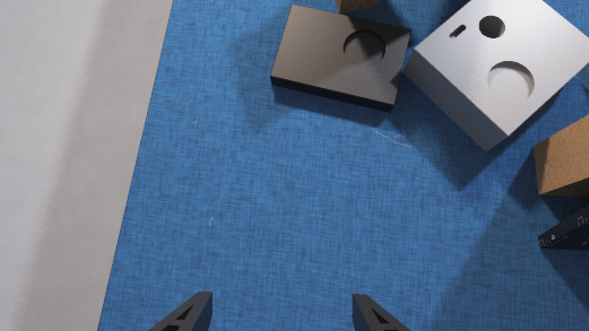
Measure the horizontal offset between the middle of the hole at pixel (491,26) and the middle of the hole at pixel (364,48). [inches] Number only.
4
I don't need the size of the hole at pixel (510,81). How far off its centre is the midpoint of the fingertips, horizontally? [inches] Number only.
9
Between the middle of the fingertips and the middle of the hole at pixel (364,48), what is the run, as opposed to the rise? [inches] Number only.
8
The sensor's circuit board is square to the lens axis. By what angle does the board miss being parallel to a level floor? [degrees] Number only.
13
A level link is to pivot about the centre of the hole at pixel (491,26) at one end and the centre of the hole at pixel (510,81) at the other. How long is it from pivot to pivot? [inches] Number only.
2
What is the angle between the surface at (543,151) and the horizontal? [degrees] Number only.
90
